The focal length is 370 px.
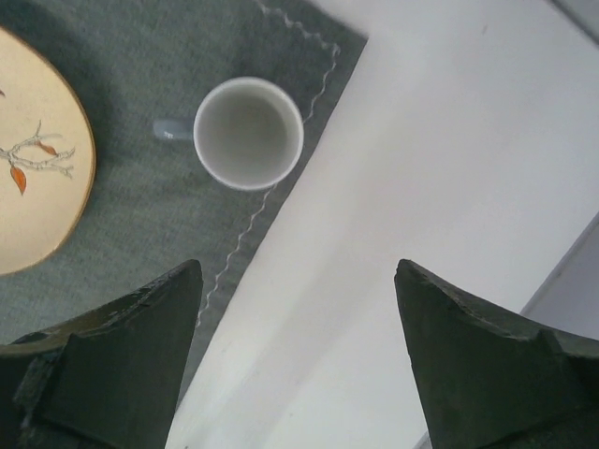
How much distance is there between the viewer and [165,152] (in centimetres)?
30.7

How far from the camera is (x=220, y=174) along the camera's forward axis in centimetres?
23.5

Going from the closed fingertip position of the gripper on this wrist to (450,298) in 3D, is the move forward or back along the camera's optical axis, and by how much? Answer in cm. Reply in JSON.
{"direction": "back", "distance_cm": 4.9}

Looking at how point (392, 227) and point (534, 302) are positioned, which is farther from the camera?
point (534, 302)

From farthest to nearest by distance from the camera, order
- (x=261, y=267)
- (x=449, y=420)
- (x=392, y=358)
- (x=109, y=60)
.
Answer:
1. (x=392, y=358)
2. (x=261, y=267)
3. (x=109, y=60)
4. (x=449, y=420)

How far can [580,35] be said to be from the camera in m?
0.333

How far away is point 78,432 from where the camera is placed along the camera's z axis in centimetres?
6.9

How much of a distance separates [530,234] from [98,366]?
0.429 metres

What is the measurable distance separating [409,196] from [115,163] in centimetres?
26.6

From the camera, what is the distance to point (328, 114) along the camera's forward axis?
0.318 meters

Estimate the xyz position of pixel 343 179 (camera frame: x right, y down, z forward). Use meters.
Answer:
(0.037, -0.042, 0.339)

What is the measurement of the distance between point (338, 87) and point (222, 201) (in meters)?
0.142

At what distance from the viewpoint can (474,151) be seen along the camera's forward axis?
35.1 centimetres

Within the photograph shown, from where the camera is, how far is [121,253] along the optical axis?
1.076 feet

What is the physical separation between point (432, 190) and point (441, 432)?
28.4 centimetres

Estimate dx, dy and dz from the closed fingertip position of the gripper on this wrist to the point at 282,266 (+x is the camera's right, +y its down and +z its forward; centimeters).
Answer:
(-1.8, 2.4, 20.7)

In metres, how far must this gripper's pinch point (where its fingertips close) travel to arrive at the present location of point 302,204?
0.194

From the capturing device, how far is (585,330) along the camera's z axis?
40.3 centimetres

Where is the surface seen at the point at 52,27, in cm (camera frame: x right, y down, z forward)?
(-18.4, -14.5, 26.7)

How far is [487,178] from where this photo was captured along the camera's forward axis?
0.362 metres

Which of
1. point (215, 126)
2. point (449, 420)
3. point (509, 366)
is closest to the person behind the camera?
point (509, 366)

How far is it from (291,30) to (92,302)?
300 millimetres

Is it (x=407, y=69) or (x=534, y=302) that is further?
(x=534, y=302)

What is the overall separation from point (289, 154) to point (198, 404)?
30.2 cm

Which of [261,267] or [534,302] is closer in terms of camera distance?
[261,267]

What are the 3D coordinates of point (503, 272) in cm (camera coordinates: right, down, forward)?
(22.2, 5.3, 40.1)

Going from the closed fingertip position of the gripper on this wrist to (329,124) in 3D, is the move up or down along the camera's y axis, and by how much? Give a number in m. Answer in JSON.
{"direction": "up", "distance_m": 0.104}
